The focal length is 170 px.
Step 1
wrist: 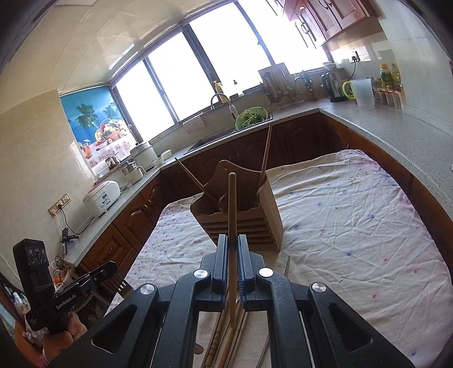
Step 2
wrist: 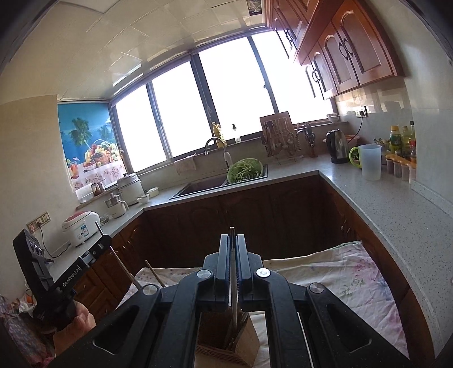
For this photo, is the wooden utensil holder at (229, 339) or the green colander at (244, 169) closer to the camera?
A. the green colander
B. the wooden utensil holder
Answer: B. the wooden utensil holder
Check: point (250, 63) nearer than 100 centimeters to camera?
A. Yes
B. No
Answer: B. No
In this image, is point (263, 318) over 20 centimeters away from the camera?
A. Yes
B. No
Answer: A. Yes
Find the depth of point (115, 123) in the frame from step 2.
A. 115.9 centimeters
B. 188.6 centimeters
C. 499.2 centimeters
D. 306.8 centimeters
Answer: B. 188.6 centimeters
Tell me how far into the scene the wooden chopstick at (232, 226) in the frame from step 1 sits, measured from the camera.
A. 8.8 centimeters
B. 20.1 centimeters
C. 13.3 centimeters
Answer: C. 13.3 centimeters
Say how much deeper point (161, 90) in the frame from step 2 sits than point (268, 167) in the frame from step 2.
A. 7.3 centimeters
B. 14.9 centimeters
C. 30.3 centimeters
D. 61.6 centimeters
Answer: C. 30.3 centimeters
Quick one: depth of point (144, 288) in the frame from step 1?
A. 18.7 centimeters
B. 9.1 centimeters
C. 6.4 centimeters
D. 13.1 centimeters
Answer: C. 6.4 centimeters
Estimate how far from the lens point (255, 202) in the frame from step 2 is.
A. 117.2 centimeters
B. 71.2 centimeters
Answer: A. 117.2 centimeters
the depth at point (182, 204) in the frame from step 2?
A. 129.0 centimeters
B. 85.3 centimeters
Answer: A. 129.0 centimeters
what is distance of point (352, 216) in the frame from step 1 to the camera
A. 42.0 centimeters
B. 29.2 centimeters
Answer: B. 29.2 centimeters
